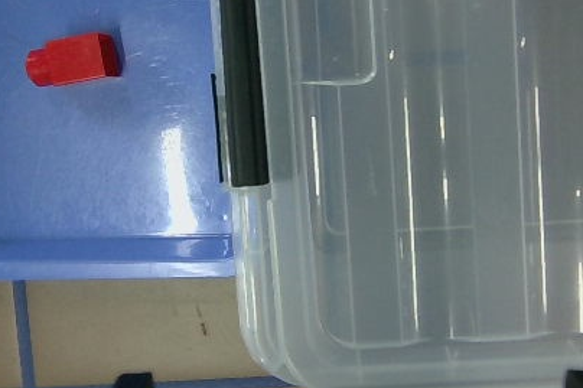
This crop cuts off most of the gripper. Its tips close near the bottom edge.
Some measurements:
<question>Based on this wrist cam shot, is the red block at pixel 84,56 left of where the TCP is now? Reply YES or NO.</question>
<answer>YES.</answer>
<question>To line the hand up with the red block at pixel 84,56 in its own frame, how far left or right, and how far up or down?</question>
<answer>To line the gripper up with the red block at pixel 84,56 in its own frame, it should move 168mm left and 81mm up.</answer>
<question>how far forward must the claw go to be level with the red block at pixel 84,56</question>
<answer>Projected onto the approach axis, the distance from the fingertips to the red block at pixel 84,56 comes to 306mm.</answer>
